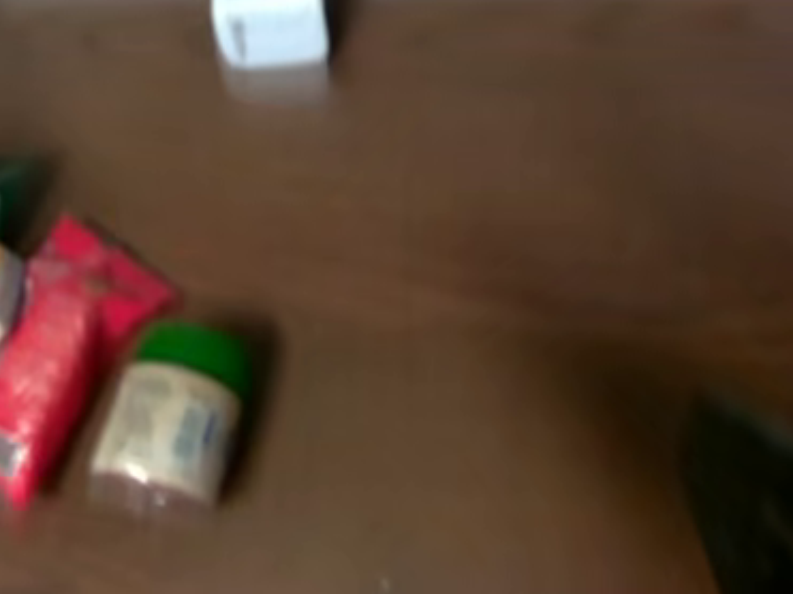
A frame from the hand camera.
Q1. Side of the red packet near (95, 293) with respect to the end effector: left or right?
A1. It's left for the red packet near (95, 293).

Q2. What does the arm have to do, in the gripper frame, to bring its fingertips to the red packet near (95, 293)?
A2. It's 13.6 cm to the left, 15.2 cm down and 29.1 cm forward.

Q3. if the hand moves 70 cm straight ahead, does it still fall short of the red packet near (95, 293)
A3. no

